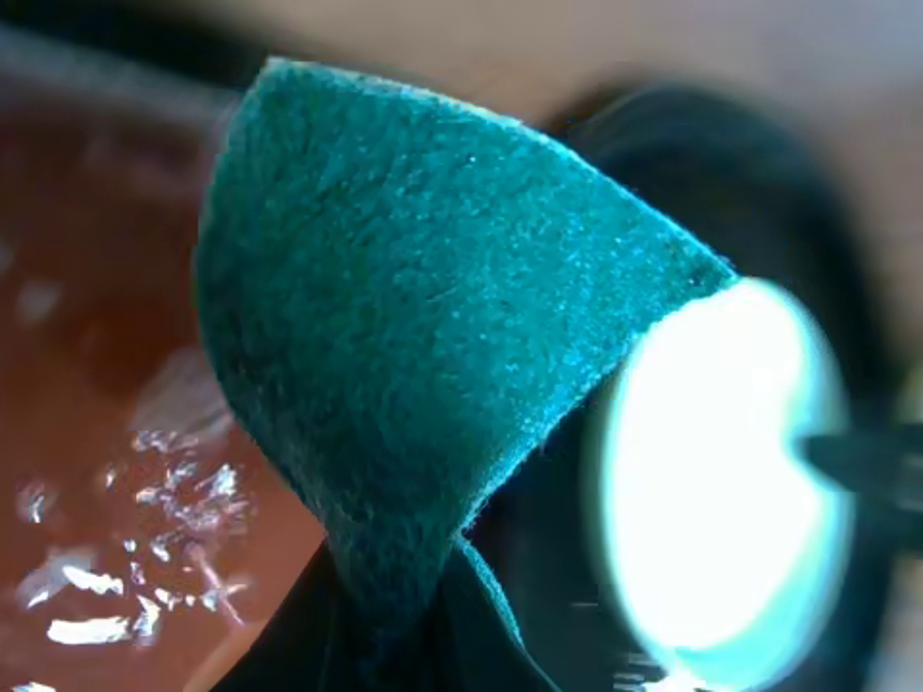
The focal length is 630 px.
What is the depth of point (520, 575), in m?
0.243
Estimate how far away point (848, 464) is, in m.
0.320
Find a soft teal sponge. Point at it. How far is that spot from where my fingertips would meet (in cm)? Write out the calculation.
Where the fingertips would meet: pixel (382, 568), depth ≈ 9.5 cm
Soft teal sponge: pixel (435, 270), depth ≈ 7.2 cm
Forward = object depth - fingertip depth = 7.2 - 9.5 = -2.3 cm
Right of the fingertips ≈ 0.6 cm
Down from the fingertips ≈ -4.3 cm
Straight-line distance = √(forward² + right² + down²) = √((-2.3)² + 0.6² + (-4.3)²) = 4.9 cm
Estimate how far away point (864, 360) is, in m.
0.416
